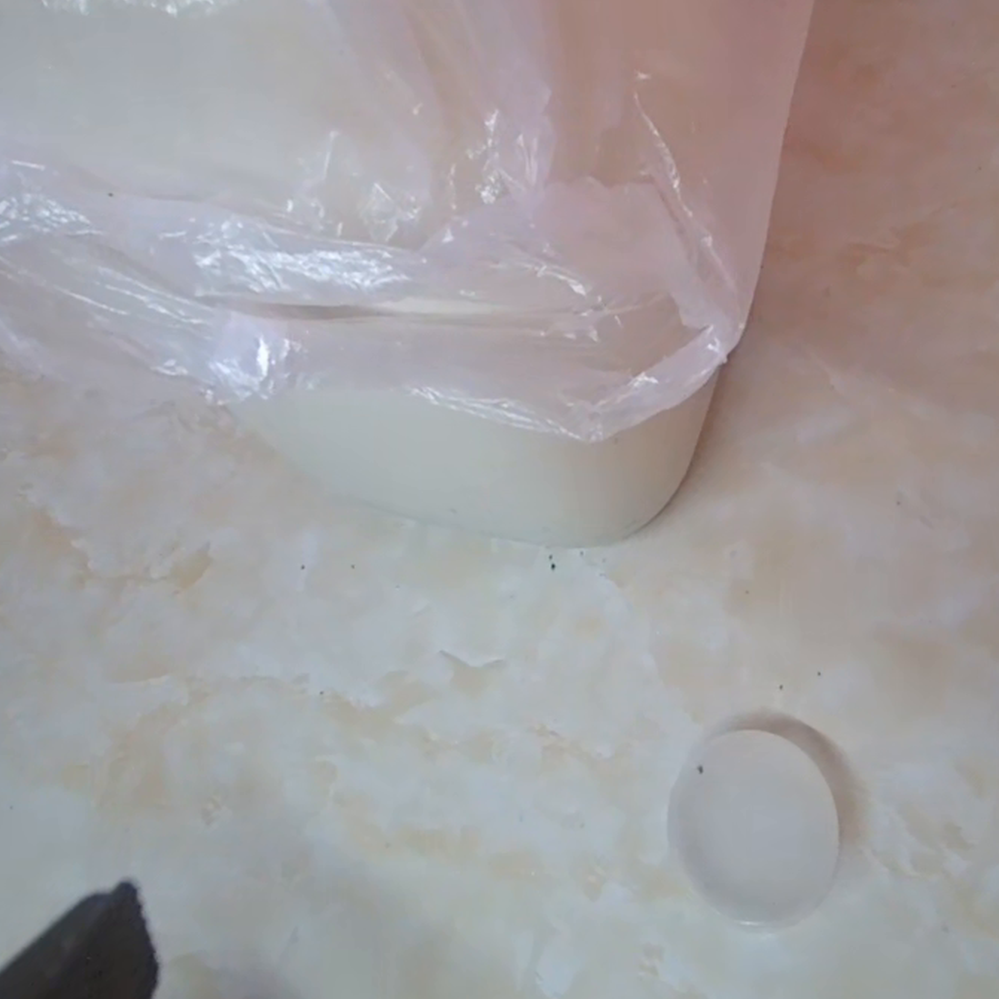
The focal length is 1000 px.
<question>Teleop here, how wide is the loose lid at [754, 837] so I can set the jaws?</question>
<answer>Looks like 5.6 cm.</answer>
